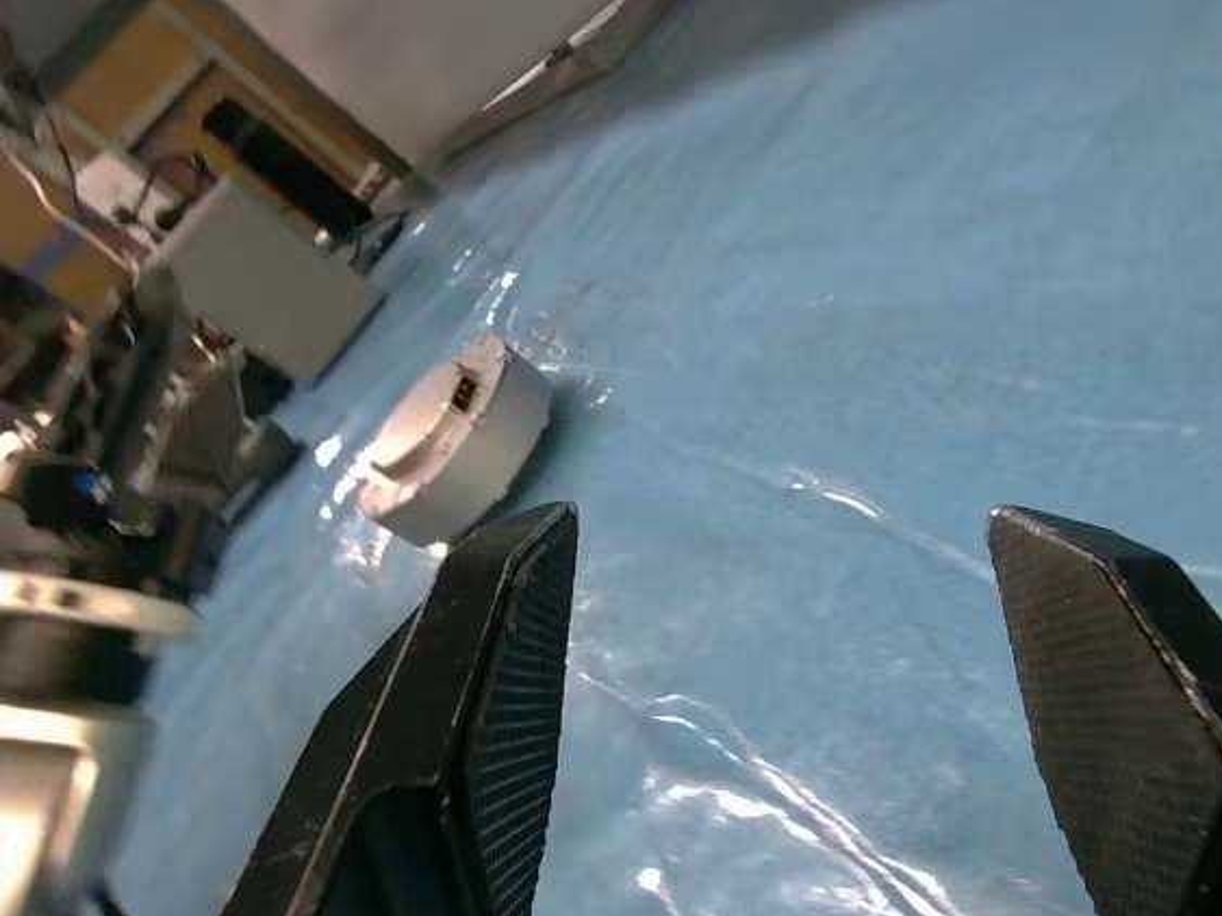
More than 7 centimeters wide: is that true of the pale round disc? Yes or no?
Answer:
Yes
Range to the pale round disc? Answer in cm. Round it.
Answer:
33 centimeters
